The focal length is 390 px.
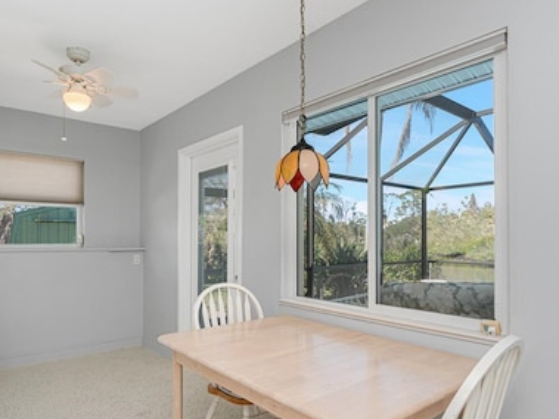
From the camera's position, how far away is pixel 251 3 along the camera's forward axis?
2293mm

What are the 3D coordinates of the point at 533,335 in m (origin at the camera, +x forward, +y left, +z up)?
(1.55, -1.00, -0.51)

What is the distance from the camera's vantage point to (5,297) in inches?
140

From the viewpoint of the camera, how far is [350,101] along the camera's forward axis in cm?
241

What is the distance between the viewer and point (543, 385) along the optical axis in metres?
1.51

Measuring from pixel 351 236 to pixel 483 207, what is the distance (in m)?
0.79

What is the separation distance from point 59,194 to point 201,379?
8.23 ft

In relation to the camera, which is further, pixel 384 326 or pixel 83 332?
pixel 83 332

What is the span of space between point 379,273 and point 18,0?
2.54 m

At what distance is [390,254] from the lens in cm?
222

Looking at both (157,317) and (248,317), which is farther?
(157,317)

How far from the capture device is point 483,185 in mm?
1887

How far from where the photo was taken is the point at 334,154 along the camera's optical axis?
2618 mm

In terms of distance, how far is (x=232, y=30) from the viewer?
256 cm

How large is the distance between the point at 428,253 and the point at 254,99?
172 centimetres

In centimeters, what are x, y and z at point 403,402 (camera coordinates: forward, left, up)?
(120, -39, -61)

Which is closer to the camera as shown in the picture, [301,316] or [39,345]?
[301,316]

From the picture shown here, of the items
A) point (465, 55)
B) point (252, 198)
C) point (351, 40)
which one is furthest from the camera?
point (252, 198)

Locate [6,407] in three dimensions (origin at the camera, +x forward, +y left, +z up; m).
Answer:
(2.63, 2.05, -1.49)

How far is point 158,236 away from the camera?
165 inches

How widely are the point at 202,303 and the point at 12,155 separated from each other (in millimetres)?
2846

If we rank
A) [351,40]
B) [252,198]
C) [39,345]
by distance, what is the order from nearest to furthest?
[351,40], [252,198], [39,345]

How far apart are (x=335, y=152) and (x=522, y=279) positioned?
1346mm
